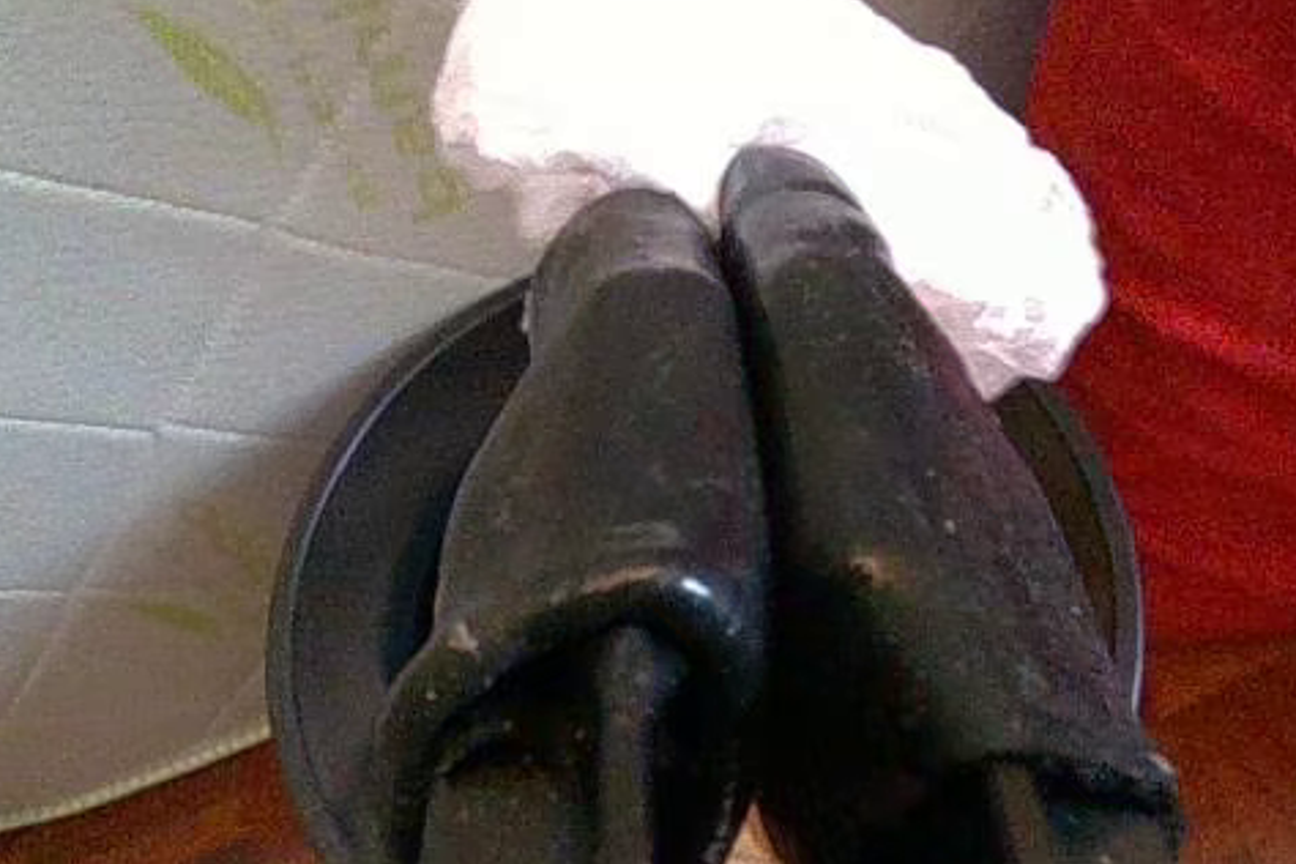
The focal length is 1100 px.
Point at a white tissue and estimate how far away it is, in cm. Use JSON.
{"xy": [597, 72], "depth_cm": 9.8}
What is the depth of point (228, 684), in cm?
57.9
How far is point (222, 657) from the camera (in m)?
0.558
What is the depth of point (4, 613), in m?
0.478
